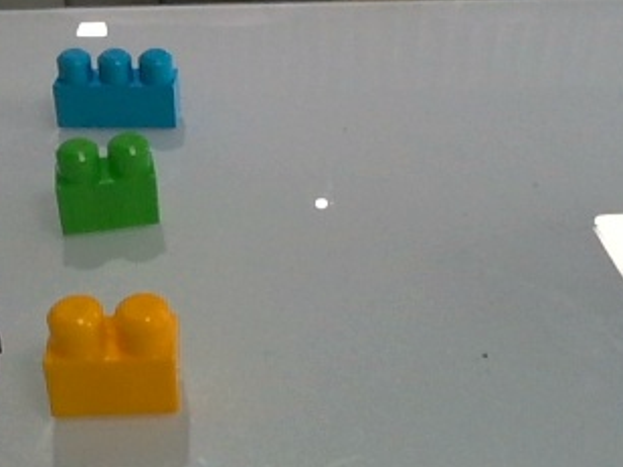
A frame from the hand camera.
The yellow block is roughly 64 mm across.
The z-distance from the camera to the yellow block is 378 mm.
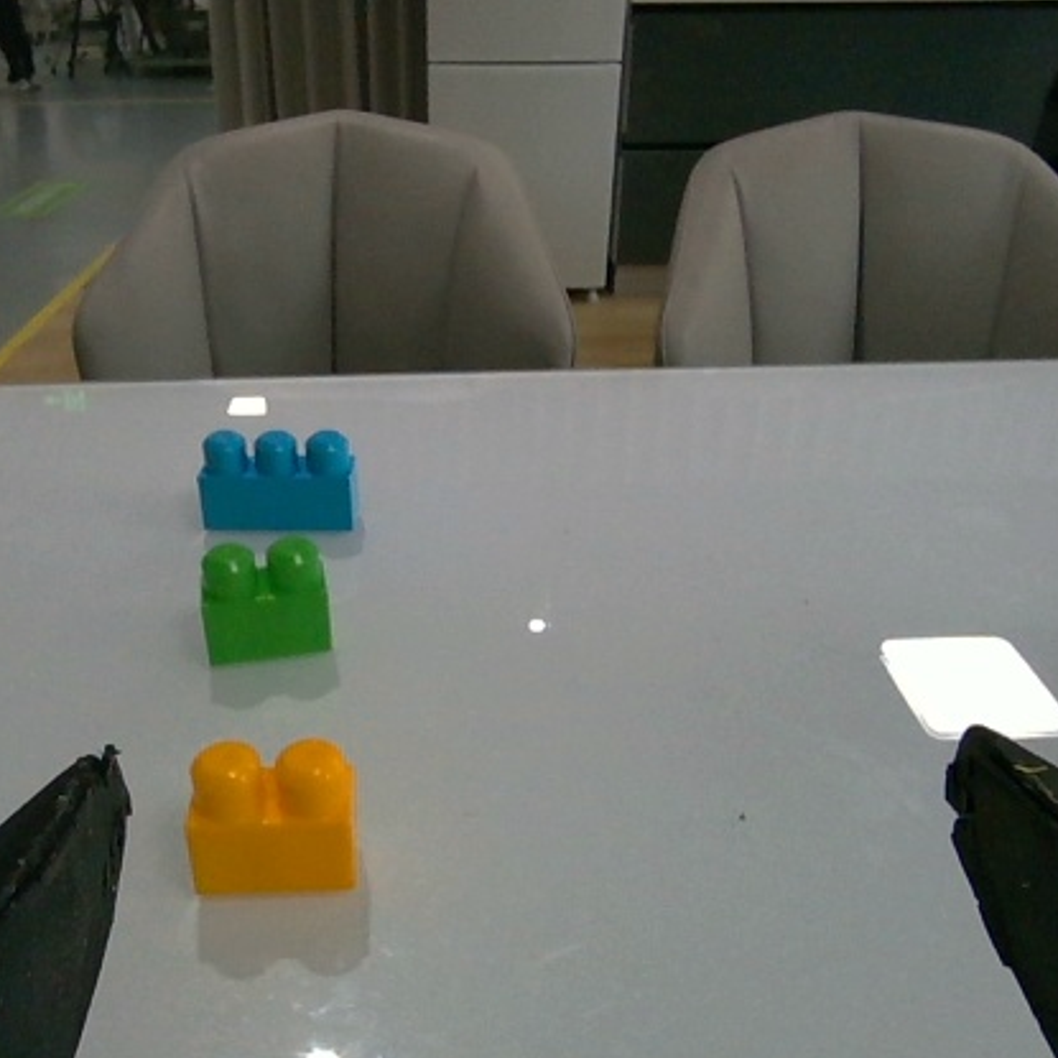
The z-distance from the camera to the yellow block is 378 mm.
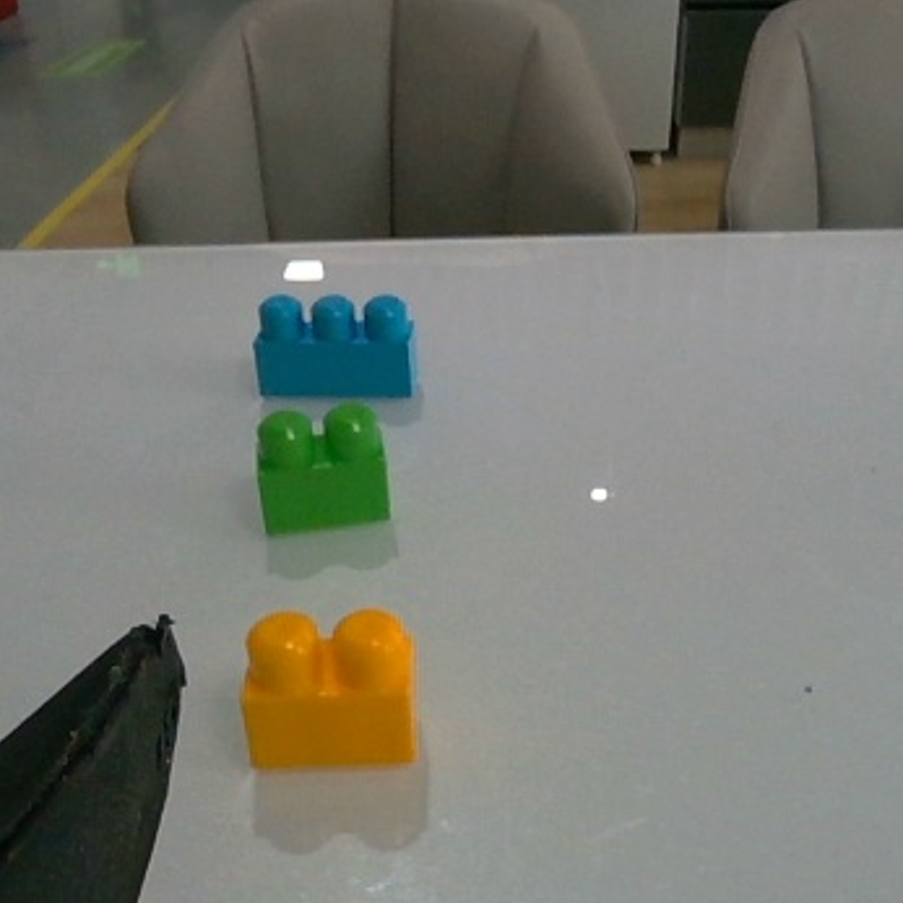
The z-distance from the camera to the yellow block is 378 mm.
